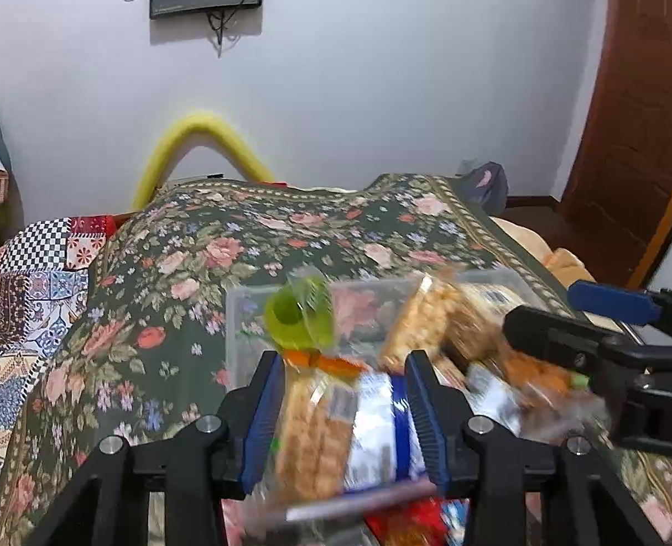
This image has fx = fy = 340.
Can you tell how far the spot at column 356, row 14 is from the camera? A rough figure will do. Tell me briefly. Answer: The depth is 1024 millimeters.
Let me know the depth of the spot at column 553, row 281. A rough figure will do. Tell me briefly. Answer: I'd estimate 381 millimeters.
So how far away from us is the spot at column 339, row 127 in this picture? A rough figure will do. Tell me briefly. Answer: Close to 1325 millimeters.
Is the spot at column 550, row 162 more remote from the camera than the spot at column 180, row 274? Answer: Yes.
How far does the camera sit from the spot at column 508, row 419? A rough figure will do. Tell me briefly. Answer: Around 188 millimeters.
